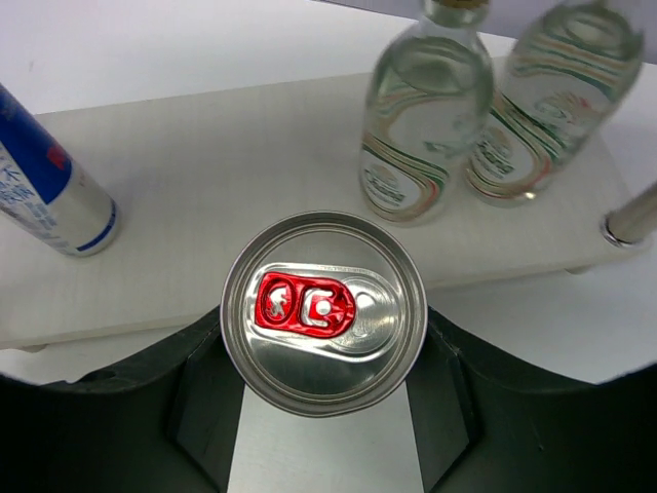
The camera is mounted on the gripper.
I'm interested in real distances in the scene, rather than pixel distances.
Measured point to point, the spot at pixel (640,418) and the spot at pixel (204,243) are 0.273 meters apart.
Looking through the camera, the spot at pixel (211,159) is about 0.315 meters away.
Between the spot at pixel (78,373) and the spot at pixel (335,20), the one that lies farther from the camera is the spot at pixel (335,20).
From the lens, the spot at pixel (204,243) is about 0.285 meters away.
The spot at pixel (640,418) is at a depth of 0.037 meters.
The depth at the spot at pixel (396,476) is 0.280 meters.
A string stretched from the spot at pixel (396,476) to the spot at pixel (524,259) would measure 0.174 meters.
